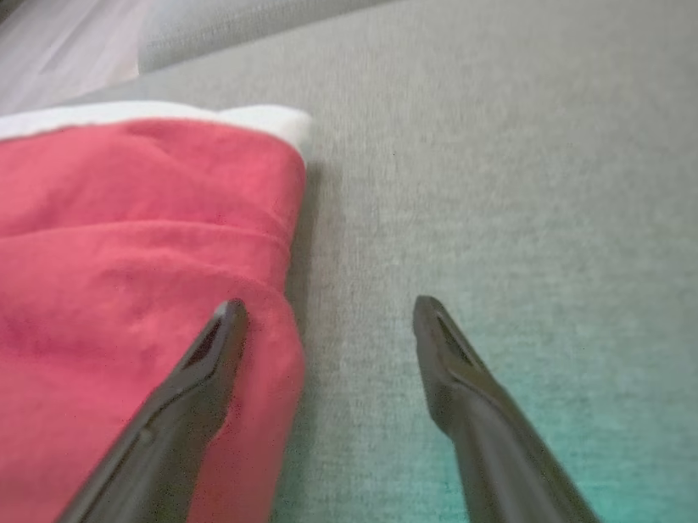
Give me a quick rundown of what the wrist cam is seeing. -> A folded red cloth with a white layer showing along its far edge sits on the left, on a grey-green fabric surface that looks like upholstery. Two dark gripper fingers reach in from the bottom, the left one in front of the red cloth and the right one over bare fabric. There's a teal tint in the lower right and a bit of pale floor in the top left corner.
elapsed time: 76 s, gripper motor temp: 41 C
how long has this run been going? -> It's been going for 76 s.
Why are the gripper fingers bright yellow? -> They aren't yellow, they're dark grey or black.
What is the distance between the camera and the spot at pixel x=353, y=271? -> 139 millimetres.
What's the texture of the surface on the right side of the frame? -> Fine woven fabric
